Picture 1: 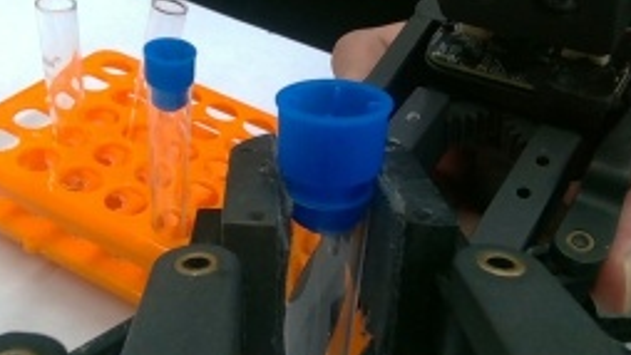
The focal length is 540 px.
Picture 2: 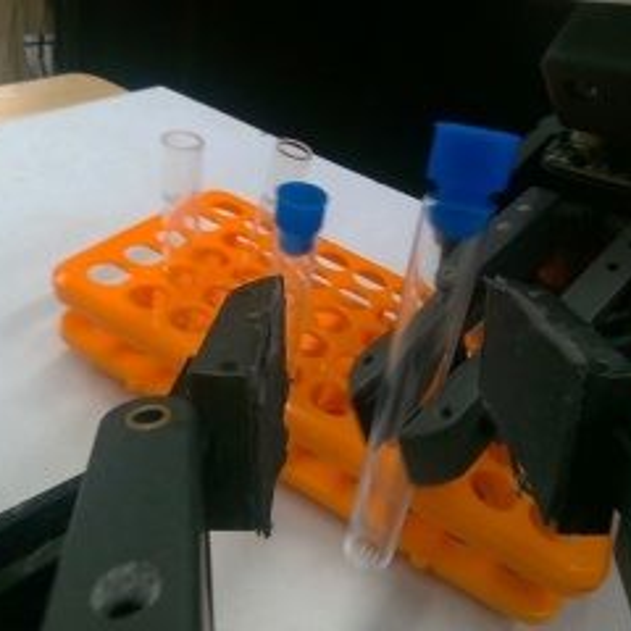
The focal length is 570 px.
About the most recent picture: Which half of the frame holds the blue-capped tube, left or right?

right

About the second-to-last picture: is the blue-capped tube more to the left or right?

left

